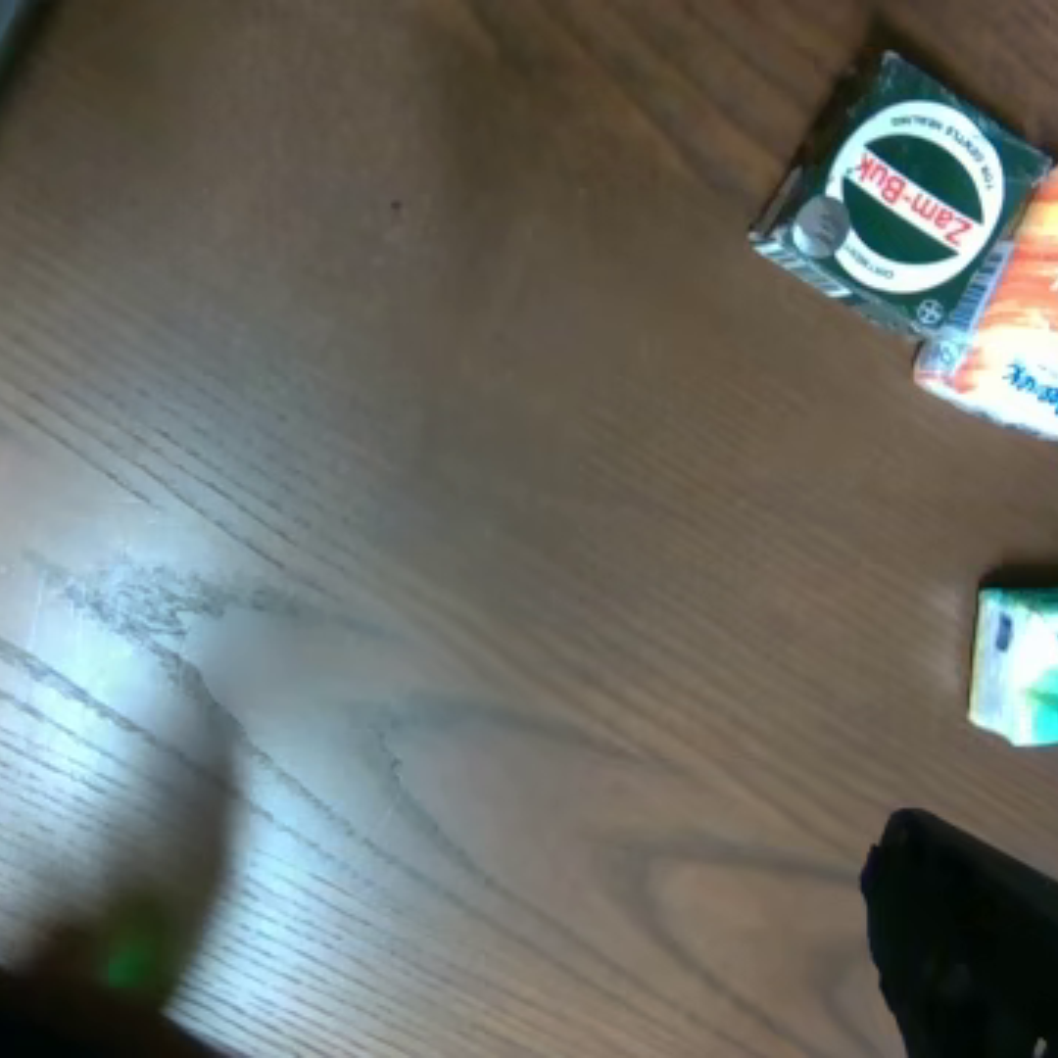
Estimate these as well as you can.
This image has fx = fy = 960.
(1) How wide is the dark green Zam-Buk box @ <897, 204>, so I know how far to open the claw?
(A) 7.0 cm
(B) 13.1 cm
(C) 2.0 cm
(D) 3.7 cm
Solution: A
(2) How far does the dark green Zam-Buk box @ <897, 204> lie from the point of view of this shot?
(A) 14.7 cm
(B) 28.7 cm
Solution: B
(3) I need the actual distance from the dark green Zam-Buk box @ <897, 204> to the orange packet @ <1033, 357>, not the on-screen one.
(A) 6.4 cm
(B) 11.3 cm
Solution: A
